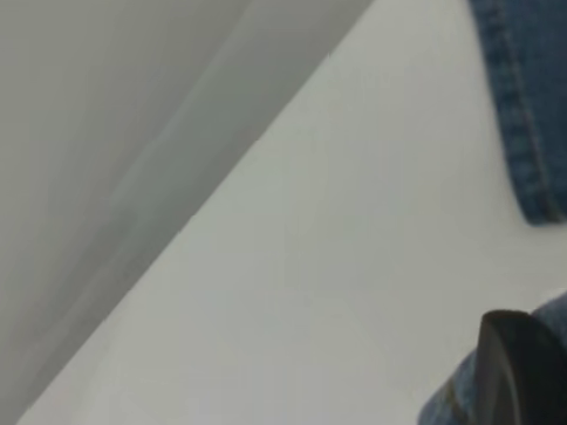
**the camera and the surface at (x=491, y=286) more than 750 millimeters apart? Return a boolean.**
False

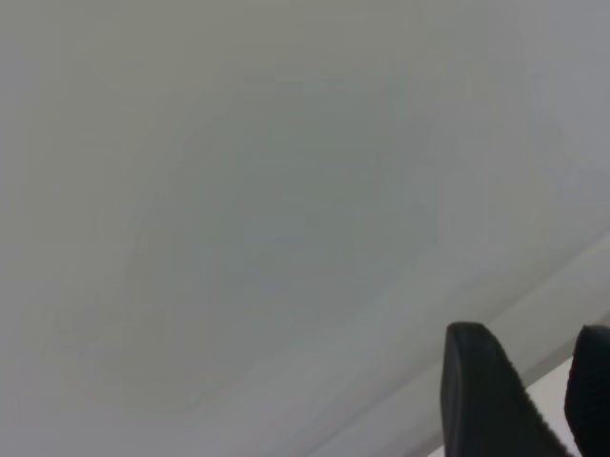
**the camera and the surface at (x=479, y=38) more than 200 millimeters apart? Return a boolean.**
True

